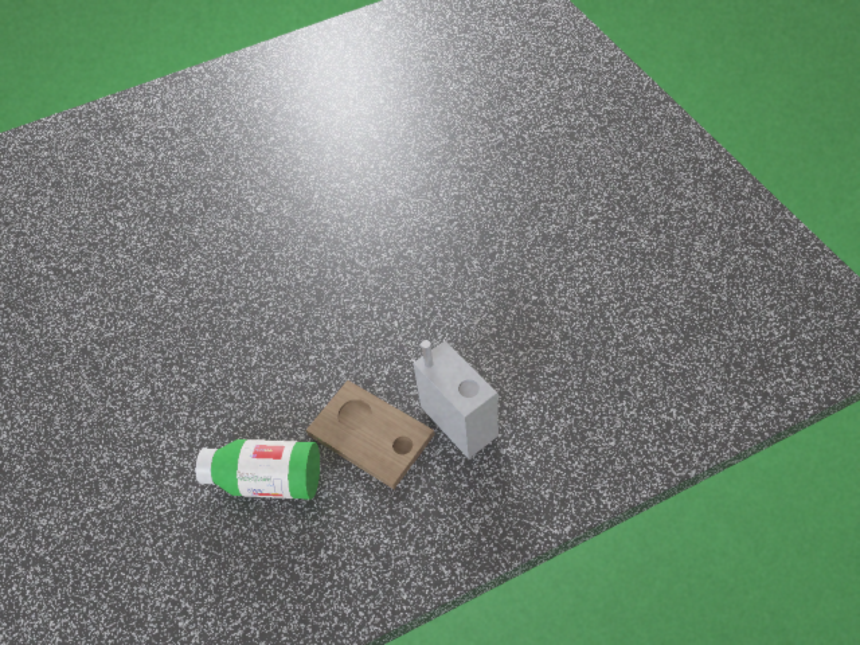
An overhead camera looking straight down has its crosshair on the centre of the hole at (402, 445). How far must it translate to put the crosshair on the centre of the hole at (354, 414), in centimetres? Approximately 5.5 centimetres
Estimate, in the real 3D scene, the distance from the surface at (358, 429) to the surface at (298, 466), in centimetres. Approximately 7.6 centimetres
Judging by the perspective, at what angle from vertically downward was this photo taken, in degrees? Approximately 35°
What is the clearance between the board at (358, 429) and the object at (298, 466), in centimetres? Approximately 1.3 centimetres
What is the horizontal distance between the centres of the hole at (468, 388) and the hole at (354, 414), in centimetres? Approximately 10.7 centimetres
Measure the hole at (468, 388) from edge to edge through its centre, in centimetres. Approximately 1.7 centimetres
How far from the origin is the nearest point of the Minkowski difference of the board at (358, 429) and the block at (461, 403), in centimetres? Approximately 0.8 centimetres
